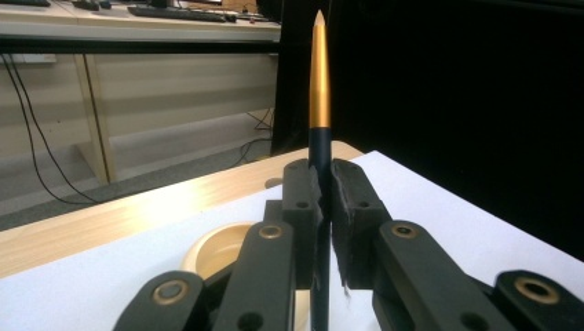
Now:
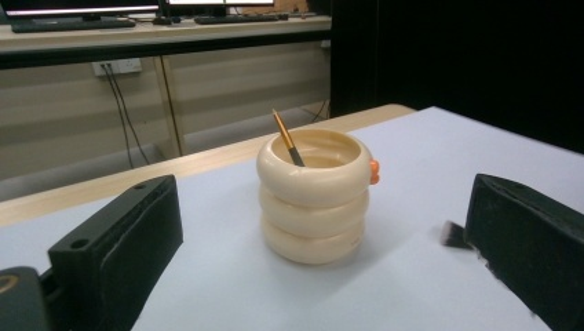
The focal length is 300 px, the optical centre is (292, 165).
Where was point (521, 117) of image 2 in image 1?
[450, 154]
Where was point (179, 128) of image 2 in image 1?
[104, 131]
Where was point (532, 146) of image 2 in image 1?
[464, 208]
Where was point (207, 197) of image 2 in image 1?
[115, 286]
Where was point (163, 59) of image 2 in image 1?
[85, 51]
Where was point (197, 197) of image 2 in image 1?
[102, 286]
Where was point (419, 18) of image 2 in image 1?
[366, 44]
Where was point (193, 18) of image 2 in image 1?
[127, 6]
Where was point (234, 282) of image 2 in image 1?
out of view
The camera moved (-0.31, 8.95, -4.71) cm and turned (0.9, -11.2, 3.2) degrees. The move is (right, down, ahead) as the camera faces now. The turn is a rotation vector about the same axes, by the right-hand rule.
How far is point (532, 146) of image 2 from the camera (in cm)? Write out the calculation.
Same point in image 1: (464, 208)
Lens distortion: small
With the camera's turn undone = (464, 208) rotated by (-0.9, 11.2, -3.2) degrees = (556, 207)
Parallax in y = 207 − 146 = 61 px
Pixels from centre = 207 − 165 = 42 px
Depth = (focal length × move down − pixels from centre × move ahead) ÷ parallax = (300 × 8.95 − 42 × (-4.71)) ÷ 61 = (2685 − (-197.82)) ÷ 61 = 2882.82 ÷ 61 = 47.3 cm
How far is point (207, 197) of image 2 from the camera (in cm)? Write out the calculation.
Same point in image 1: (115, 286)
Lens distortion: small
With the camera's turn undone = (115, 286) rotated by (-0.9, 11.2, -3.2) degrees = (192, 288)
Parallax in y = 288 − 197 = 91 px
Pixels from centre = 288 − 165 = 123 px
Depth = (focal length × move down − pixels from centre × move ahead) ÷ parallax = (300 × 8.95 − 123 × (-4.71)) ÷ 91 = (2685 − (-579.33)) ÷ 91 = 3264.33 ÷ 91 = 35.9 cm
